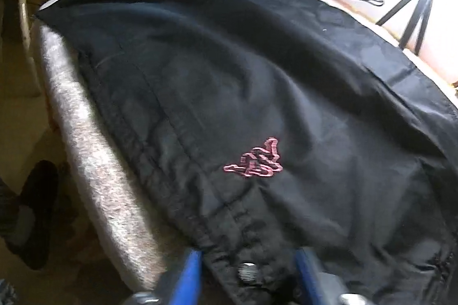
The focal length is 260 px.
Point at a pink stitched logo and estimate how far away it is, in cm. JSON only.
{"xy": [253, 162], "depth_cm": 15.2}
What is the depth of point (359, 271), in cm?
12.8
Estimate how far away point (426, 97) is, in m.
0.276
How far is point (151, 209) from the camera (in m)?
0.132
